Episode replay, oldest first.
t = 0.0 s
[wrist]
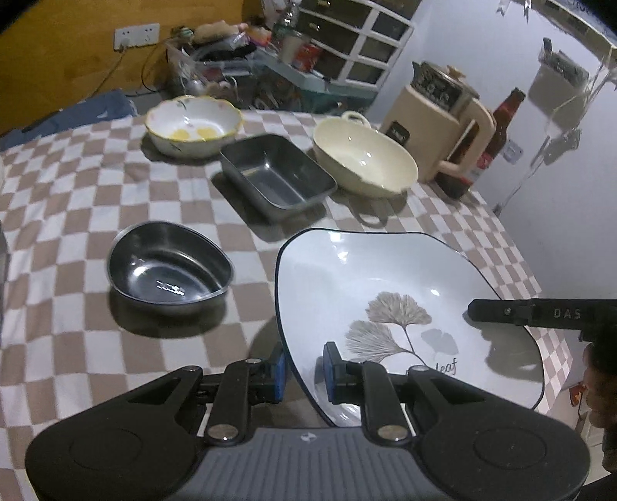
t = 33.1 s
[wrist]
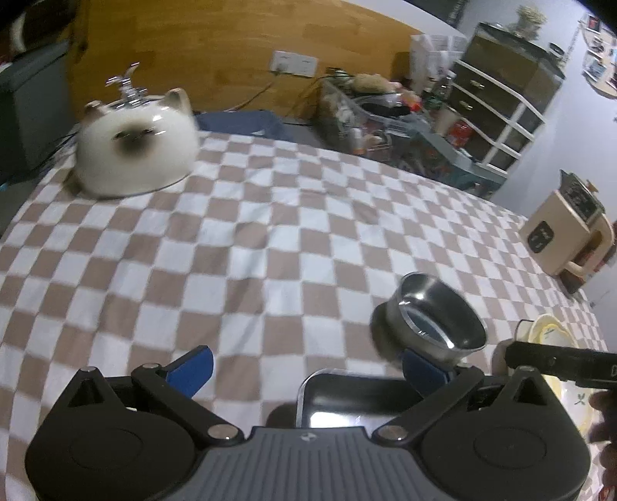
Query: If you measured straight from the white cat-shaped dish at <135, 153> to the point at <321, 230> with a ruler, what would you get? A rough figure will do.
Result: 24 cm
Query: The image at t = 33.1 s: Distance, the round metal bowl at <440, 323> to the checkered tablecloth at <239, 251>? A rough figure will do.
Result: 23 cm
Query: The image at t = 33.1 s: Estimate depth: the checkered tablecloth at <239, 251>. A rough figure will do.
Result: 29 cm
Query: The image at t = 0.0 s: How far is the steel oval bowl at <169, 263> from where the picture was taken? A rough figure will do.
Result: 26 cm
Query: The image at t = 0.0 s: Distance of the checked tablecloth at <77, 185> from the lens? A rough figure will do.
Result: 27 cm
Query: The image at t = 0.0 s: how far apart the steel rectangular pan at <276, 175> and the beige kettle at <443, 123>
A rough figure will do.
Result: 30 cm
